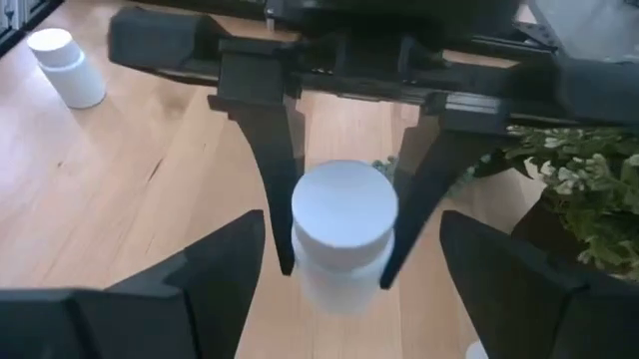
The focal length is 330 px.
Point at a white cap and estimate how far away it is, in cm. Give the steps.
Pixel: (344, 195)
Opposite edges: (344, 161), (344, 269)
Size in pixels = 269 − 161 = 108 px
Actual size ≈ 4.0 cm
Distance = focal length × actual size ÷ size in pixels = 330 × 4.0 ÷ 108 = 12.2 cm
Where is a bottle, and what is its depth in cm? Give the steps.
Pixel: (74, 78)
Opposite edges: (49, 79), (84, 54)
Size in pixels = √((84 − 49)² + (79 − 54)²) = 43 px
Actual size ≈ 4.1 cm
Distance = focal length × actual size ÷ size in pixels = 330 × 4.1 ÷ 43 = 31.5 cm
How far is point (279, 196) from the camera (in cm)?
13.3
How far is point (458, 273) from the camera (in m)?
0.094
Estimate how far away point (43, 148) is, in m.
0.314
